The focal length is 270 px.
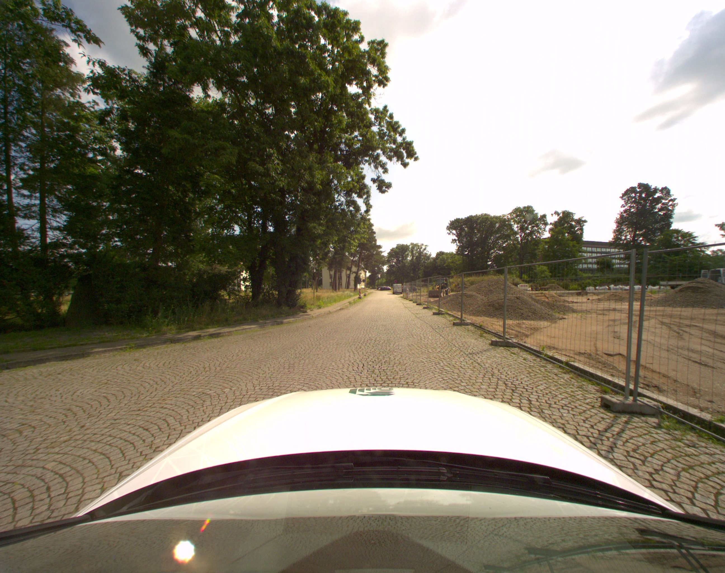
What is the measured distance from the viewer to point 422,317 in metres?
12.5

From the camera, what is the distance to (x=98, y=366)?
5.82 m

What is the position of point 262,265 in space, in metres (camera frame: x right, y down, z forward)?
(-7.05, -1.27, 18.25)

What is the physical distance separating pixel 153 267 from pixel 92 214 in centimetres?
297

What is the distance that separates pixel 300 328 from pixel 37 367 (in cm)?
642

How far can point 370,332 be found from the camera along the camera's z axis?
8863mm

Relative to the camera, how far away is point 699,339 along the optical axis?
8573 millimetres

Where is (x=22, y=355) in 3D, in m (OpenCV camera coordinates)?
(-8.78, 1.77, 6.91)

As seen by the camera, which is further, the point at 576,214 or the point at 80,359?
the point at 576,214

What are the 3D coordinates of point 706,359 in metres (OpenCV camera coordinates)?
(7.80, 1.68, 6.23)

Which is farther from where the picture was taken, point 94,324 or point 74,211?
point 94,324

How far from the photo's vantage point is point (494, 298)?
631 inches

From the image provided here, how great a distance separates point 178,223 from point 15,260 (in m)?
5.38

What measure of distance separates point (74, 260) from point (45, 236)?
166 centimetres

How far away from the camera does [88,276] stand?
40.5 feet

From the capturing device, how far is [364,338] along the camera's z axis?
26.0 ft

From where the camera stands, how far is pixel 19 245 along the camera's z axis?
36.0 feet

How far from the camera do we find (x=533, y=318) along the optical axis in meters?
13.7

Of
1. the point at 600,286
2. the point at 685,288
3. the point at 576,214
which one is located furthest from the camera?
the point at 576,214

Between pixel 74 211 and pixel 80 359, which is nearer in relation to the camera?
pixel 80 359

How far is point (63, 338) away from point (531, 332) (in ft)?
52.5

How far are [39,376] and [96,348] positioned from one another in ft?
8.00

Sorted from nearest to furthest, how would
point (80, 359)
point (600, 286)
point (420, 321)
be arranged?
point (80, 359)
point (420, 321)
point (600, 286)
